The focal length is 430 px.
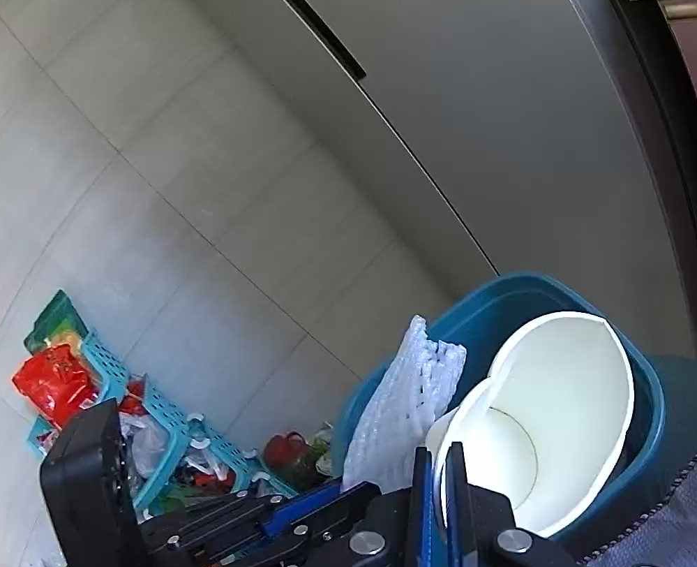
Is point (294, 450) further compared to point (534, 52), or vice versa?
point (294, 450)

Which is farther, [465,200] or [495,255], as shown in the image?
[495,255]

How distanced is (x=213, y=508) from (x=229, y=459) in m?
1.032

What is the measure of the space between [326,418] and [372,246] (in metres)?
0.595

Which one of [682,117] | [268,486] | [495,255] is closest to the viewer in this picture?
[682,117]

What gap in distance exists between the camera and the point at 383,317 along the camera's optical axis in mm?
1410

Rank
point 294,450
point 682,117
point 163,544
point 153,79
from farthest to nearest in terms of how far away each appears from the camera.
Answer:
point 294,450
point 153,79
point 682,117
point 163,544

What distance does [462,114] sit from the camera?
63.0cm

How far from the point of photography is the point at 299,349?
1332 millimetres

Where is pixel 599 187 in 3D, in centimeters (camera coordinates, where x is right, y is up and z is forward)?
(33.4, 14.5, 50.7)

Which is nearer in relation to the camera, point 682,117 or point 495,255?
point 682,117

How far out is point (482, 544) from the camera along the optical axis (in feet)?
0.235

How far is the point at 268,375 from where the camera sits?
1.310 metres

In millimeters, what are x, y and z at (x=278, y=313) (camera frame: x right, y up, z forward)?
(-214, -85, 1289)

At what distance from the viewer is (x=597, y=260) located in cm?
63.2

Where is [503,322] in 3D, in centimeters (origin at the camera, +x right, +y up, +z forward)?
(11.6, -2.8, 30.5)

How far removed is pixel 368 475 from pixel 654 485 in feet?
0.454

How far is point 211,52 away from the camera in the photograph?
3.480 feet

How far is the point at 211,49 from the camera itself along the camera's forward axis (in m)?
1.059

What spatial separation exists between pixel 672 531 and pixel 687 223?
0.540 m

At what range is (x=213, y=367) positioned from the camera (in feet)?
4.066

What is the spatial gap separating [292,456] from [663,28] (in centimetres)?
136.9

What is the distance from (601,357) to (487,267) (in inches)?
36.53
